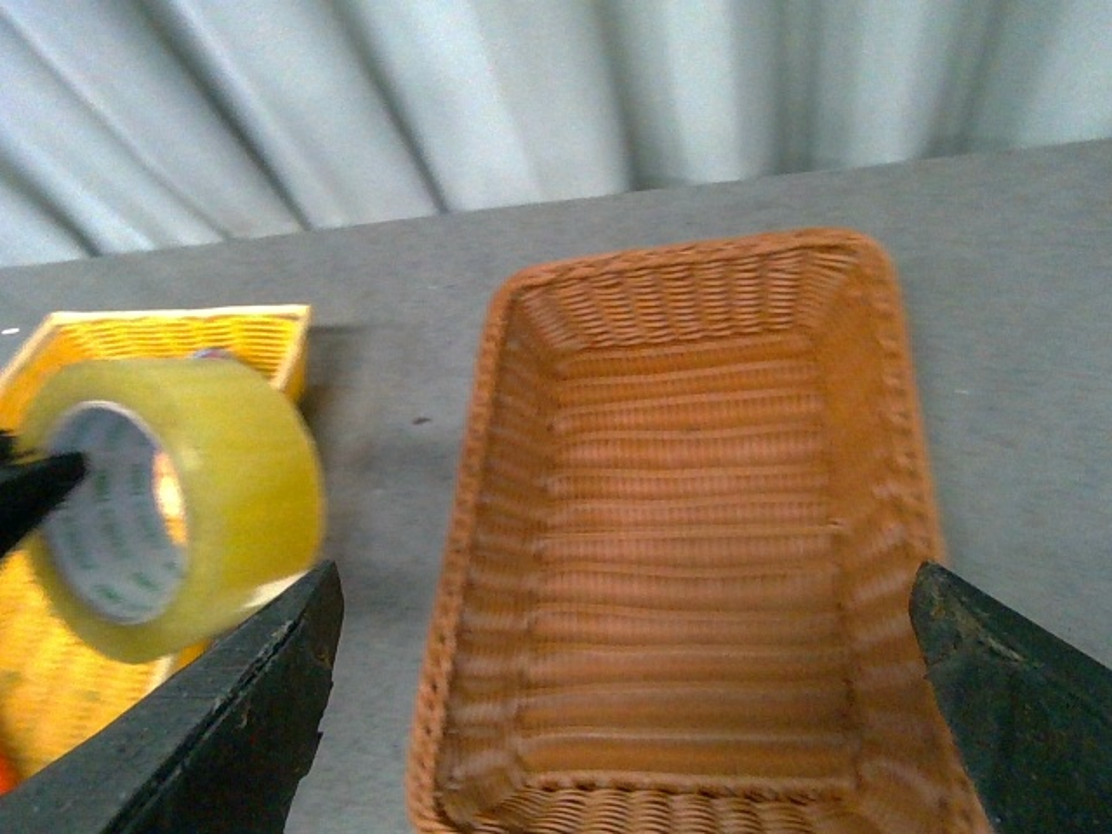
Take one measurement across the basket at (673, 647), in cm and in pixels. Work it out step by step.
Actual size ≈ 24.0 cm
Edge pixels: (450, 531), (937, 531)
Size in pixels = 937 - 450 = 487 px
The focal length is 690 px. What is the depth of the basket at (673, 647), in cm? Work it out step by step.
Depth = focal length · actual size / size in pixels = 690 · 24.0 / 487 = 34.0 cm
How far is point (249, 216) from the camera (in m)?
0.641
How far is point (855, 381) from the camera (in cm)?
38.7
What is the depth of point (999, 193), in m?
0.479
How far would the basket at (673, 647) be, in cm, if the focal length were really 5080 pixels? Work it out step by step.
Depth = focal length · actual size / size in pixels = 5080 · 24.0 / 487 = 250.3 cm
